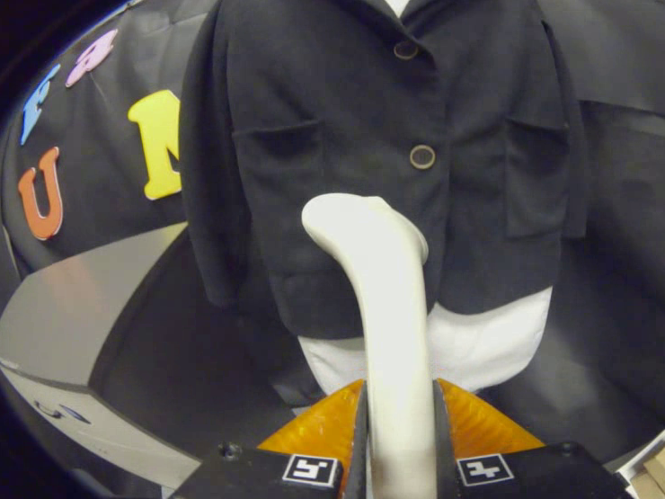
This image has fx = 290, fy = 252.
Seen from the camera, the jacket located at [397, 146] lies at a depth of 233 mm.
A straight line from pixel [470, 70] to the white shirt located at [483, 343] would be 365 mm long.
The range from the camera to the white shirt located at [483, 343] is 309 mm.
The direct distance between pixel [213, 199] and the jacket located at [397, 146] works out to 204 mm.
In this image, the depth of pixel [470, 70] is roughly 206 mm.
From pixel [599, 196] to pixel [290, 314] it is 556 mm.
